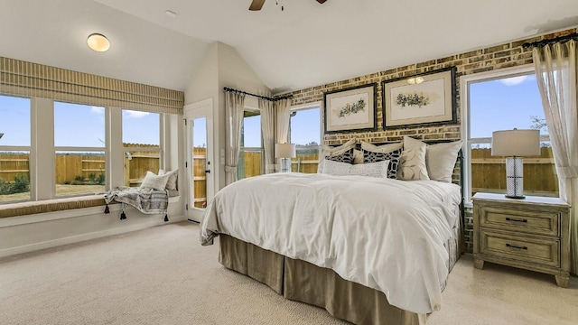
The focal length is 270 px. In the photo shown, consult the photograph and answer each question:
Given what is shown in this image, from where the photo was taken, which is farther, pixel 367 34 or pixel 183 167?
pixel 183 167

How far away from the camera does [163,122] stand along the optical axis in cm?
491

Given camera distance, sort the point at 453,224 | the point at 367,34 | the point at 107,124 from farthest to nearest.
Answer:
the point at 107,124
the point at 367,34
the point at 453,224

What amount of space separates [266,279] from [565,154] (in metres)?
3.03

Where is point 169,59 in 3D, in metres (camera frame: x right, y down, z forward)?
(-1.89, -1.64, 4.23)

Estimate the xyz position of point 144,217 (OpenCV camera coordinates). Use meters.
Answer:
(-2.35, 0.88, 4.33)

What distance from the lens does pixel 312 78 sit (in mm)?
4508

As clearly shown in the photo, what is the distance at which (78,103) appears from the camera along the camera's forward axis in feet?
12.7

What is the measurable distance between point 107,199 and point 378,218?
3.90 meters

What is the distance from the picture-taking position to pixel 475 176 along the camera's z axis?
3258 mm

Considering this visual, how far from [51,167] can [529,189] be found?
5.93m

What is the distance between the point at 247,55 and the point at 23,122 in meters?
3.22

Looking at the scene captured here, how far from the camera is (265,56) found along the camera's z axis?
4.43 m

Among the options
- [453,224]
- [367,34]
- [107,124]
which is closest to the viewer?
[453,224]

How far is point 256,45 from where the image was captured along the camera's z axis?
14.0 feet

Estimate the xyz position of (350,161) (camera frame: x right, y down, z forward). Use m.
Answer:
(0.79, -0.02, 3.44)

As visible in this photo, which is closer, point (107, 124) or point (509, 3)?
point (509, 3)

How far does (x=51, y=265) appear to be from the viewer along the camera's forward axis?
2.80 meters

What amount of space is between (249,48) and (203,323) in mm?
3912

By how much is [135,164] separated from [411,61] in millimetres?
4591

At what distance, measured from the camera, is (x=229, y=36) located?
4055mm

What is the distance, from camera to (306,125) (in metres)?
4.96

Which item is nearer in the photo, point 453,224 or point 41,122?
point 453,224
